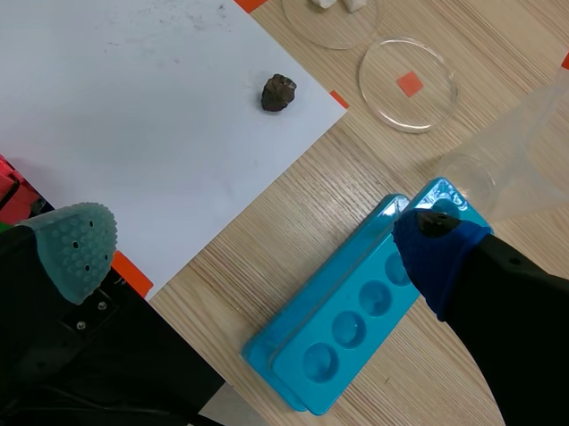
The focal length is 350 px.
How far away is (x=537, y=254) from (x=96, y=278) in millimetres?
338

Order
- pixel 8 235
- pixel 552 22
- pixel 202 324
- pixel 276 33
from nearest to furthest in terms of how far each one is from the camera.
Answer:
pixel 8 235 → pixel 202 324 → pixel 276 33 → pixel 552 22

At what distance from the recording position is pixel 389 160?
0.950 ft

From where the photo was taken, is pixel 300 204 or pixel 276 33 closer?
pixel 300 204

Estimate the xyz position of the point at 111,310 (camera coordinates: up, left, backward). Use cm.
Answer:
(-6.3, 11.2, -22.6)

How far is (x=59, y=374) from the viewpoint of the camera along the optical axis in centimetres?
21.4

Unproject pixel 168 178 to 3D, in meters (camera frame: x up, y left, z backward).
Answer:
(0.025, 0.083, -0.253)

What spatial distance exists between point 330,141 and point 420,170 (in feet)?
0.267

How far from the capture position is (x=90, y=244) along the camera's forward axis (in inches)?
3.84

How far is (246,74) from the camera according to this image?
0.282 metres

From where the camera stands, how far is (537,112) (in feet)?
0.675

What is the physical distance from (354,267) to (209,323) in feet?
0.345

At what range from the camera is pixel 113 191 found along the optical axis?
244 millimetres

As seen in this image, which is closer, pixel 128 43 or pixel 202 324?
pixel 202 324

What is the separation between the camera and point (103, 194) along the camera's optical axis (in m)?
0.243

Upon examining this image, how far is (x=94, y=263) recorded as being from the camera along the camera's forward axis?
3.92 inches

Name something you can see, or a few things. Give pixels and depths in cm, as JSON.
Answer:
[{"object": "white sheet", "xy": [132, 106], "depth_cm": 25.9}, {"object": "blue rack", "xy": [355, 313], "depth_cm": 20.9}]

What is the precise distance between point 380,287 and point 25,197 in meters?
0.238
